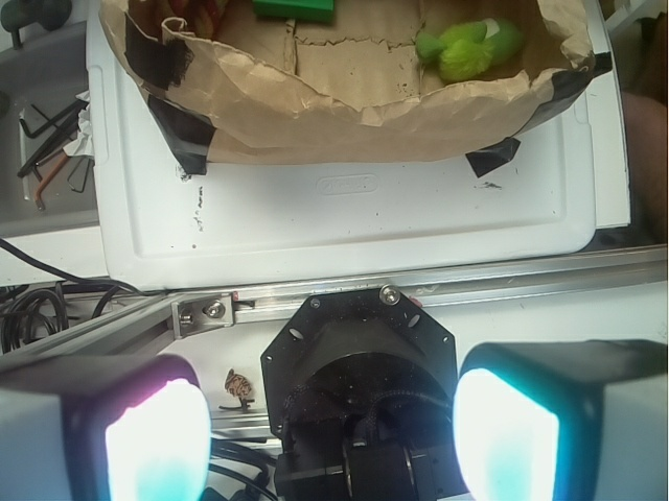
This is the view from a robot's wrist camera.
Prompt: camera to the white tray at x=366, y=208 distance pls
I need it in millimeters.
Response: 285 millimeters

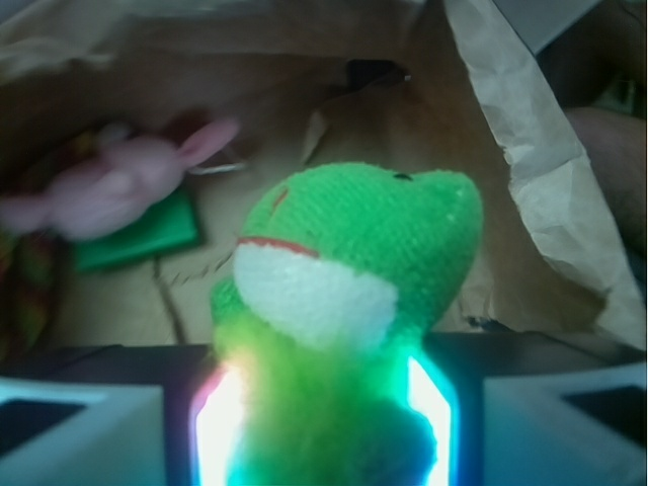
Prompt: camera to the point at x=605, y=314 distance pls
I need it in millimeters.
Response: 89 millimeters

